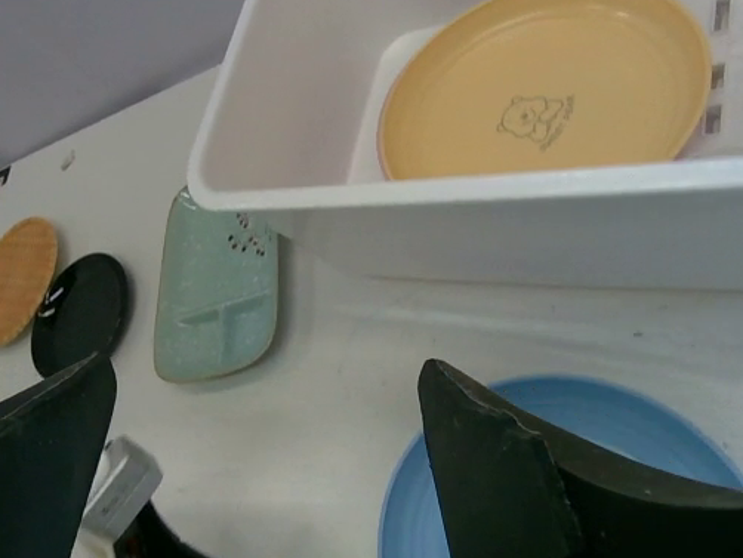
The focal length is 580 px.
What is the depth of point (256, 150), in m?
0.400
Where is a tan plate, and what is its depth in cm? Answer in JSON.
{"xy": [542, 76], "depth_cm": 39.3}
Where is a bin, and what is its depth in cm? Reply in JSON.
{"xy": [304, 193], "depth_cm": 29.8}
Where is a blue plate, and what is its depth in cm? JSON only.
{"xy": [644, 425], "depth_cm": 31.7}
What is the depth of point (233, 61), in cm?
38.3
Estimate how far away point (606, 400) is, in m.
0.329
